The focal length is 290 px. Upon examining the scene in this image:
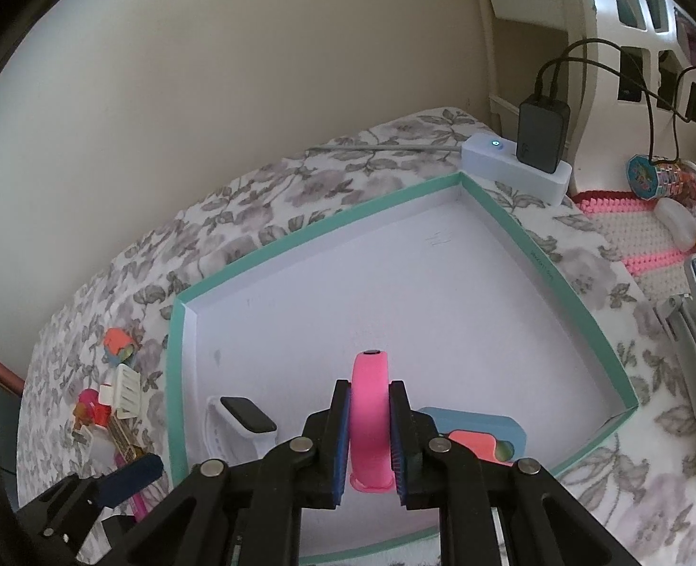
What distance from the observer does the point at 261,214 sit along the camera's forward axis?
33.5cm

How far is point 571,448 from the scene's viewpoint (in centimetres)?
11.2

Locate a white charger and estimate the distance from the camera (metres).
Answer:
(517, 169), 0.231 metres

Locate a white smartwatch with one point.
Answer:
[236,421]

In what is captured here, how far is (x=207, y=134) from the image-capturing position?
39.3 centimetres

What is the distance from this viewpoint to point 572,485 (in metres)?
0.099

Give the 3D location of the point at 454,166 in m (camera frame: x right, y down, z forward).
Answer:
(0.115, -0.131, 0.290)

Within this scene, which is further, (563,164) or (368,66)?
(368,66)

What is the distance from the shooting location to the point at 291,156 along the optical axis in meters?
0.409

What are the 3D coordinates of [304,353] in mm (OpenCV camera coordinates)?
(-31, 50, 204)

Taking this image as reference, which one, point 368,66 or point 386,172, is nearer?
point 386,172

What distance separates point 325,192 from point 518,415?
285 mm

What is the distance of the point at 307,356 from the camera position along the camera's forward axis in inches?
7.95

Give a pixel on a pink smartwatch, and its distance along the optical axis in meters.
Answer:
(370,418), 0.097 meters

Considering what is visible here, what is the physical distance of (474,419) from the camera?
131 millimetres

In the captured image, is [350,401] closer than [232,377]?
Yes

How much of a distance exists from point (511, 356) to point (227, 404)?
0.594 feet

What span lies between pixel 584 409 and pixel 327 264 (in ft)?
0.733

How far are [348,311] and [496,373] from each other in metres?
0.112

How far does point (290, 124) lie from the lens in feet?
1.363
